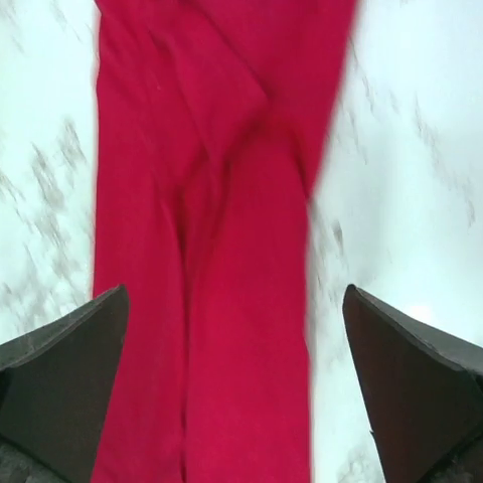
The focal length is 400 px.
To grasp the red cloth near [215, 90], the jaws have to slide left.
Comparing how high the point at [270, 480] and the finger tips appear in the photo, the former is lower.
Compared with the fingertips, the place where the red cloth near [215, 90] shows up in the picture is higher.
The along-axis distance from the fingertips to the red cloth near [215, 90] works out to 8.6 inches.
